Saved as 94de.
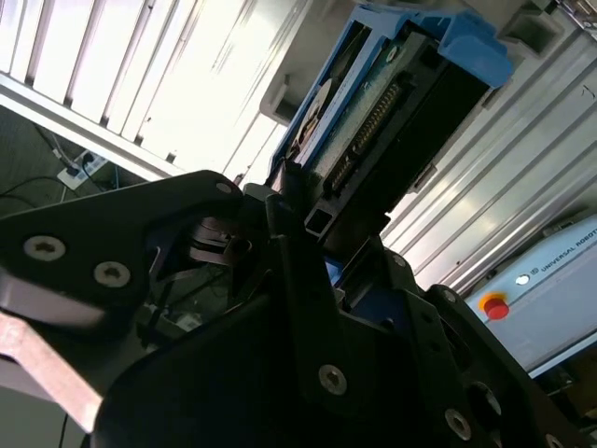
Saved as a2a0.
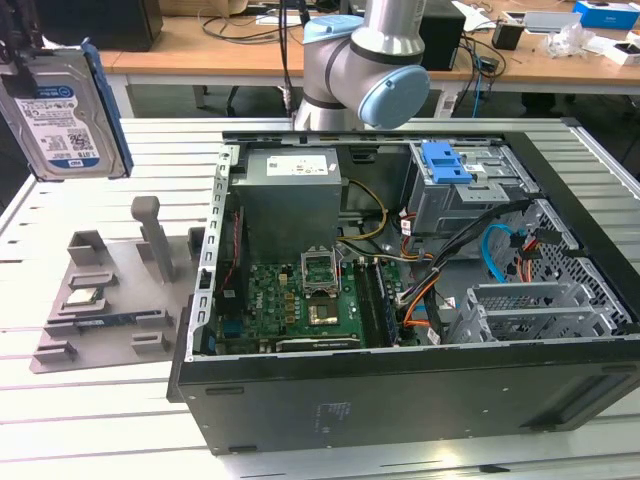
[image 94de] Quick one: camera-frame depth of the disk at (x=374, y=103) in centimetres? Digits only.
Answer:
11.6
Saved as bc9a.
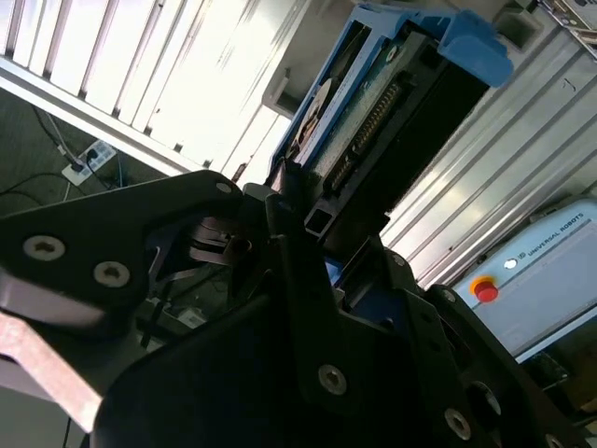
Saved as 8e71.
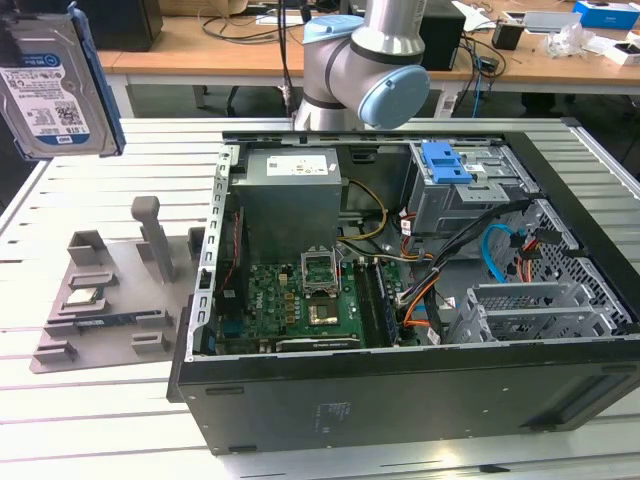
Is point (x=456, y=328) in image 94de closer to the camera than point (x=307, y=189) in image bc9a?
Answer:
yep
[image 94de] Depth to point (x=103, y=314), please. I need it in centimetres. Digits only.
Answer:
6.2
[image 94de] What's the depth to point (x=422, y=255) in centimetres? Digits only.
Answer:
50.9
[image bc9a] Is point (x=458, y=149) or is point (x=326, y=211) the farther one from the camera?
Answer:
point (x=458, y=149)
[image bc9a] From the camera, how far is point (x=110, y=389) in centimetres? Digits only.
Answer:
5.7
